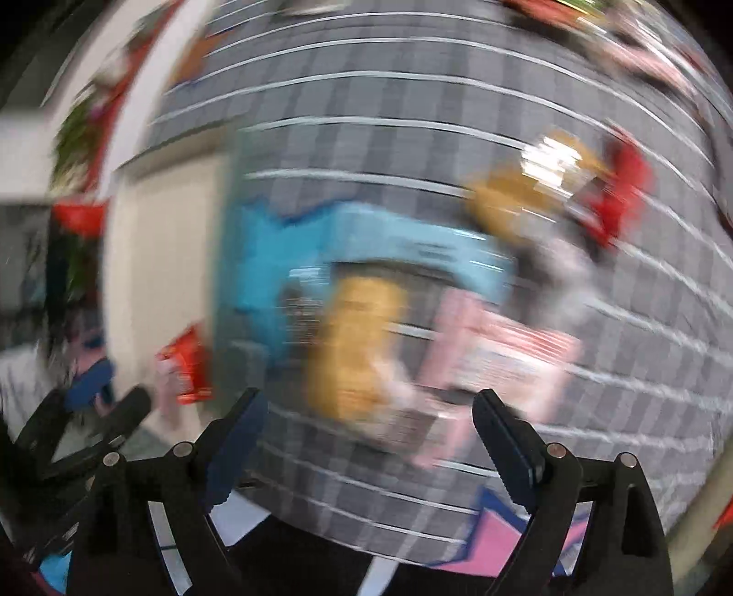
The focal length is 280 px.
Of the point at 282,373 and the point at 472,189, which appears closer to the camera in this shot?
the point at 472,189

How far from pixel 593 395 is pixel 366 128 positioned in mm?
238

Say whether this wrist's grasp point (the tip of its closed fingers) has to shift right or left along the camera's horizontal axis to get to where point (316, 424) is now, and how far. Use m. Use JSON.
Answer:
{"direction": "left", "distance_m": 0.040}

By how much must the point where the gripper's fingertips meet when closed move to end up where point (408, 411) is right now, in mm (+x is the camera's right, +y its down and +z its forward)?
(25, 27, 47)

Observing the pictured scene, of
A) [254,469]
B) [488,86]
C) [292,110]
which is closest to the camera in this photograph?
[488,86]

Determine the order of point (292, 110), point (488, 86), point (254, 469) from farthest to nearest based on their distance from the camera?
point (254, 469) → point (292, 110) → point (488, 86)

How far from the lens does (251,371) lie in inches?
8.12

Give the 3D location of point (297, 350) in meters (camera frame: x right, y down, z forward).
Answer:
(-0.050, 0.026, 0.193)

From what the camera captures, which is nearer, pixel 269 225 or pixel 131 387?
pixel 269 225

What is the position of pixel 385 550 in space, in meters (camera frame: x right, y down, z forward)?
(0.016, 0.224, 0.197)

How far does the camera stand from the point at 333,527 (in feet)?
0.686

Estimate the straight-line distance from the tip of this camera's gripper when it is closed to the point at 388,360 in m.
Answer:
0.047

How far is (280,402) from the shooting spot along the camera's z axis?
0.669 ft

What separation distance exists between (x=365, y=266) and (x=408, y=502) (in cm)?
18.2

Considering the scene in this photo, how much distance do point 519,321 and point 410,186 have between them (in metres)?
0.105

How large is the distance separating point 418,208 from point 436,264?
0.036 meters

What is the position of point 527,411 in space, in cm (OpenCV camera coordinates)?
(10.5, 6.4, 15.7)

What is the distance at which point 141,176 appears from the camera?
0.207 metres

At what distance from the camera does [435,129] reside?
0.150 m

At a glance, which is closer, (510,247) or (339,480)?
(510,247)

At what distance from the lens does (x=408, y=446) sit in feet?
0.587

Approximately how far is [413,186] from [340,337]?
0.103 metres

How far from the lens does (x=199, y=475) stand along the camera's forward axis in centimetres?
5.5

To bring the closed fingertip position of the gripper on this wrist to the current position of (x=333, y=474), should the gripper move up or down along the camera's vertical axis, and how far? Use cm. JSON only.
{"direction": "down", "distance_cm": 9.3}

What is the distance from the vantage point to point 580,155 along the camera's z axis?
0.125m

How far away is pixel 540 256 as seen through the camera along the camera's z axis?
145 millimetres

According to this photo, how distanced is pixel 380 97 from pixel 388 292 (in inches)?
5.40
